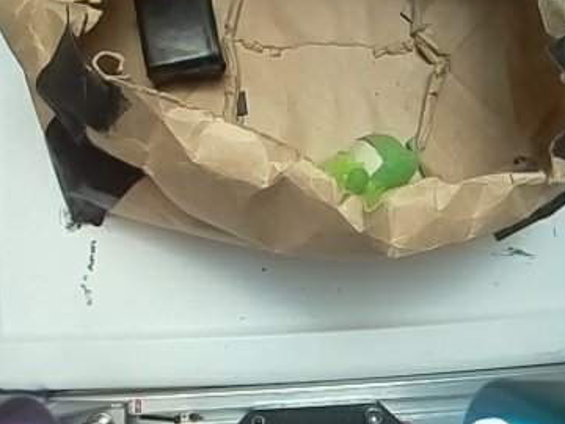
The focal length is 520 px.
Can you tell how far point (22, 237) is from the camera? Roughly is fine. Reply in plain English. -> Around 282 millimeters.
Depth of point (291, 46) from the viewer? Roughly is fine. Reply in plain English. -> Maybe 303 millimeters.
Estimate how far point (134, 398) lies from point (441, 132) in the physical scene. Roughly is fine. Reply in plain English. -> It's about 227 millimeters.
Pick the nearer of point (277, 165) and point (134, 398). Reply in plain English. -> Should be point (277, 165).
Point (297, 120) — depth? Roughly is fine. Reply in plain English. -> Roughly 298 millimeters from the viewpoint.
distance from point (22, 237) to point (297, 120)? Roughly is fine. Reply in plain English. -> 169 millimeters
